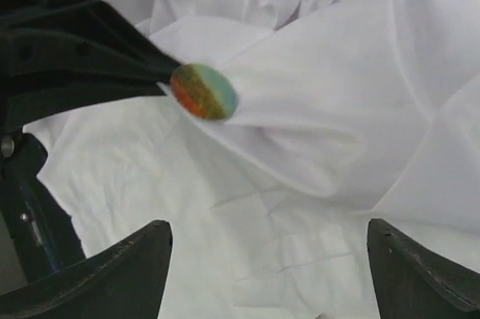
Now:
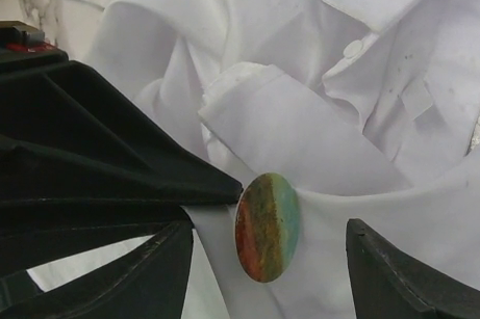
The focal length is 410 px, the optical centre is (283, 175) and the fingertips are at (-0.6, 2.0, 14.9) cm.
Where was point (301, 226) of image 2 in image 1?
[231, 88]
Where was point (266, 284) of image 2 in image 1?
[212, 120]
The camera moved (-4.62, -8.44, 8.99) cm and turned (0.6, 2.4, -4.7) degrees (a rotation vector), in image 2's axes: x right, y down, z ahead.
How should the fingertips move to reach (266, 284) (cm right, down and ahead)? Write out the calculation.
In image 1: (212, 120)
Lens distortion: small
Corrected for the turn = (212, 120) rotated by (-0.6, -2.4, 4.7) degrees = (199, 118)
Disparity in y = 118 - 284 = -166 px
Pixels from centre = 118 - 175 = -57 px
Depth = (focal length * move down - pixels from centre * move ahead) / disparity = (410 * (-8.44) - (-57) * 8.99) / (-166) = (-3460.4 - (-512.43)) / (-166) = -2947.97 / (-166) = 17.8 cm
Right of the camera = (x - centre x) * depth / focal length = (266 - 283) * 17.8 / 410 = -0.7 cm
Down from the camera = (y - centre y) * depth / focal length = (284 - 175) * 17.8 / 410 = 4.7 cm
Offset = (right, down, depth) - fingertips = (-0.7, 4.7, 17.8) - (-0.6, 2.0, 14.9) = (-0.1, 2.7, 2.9) cm
Is that point where the fingertips would close? no
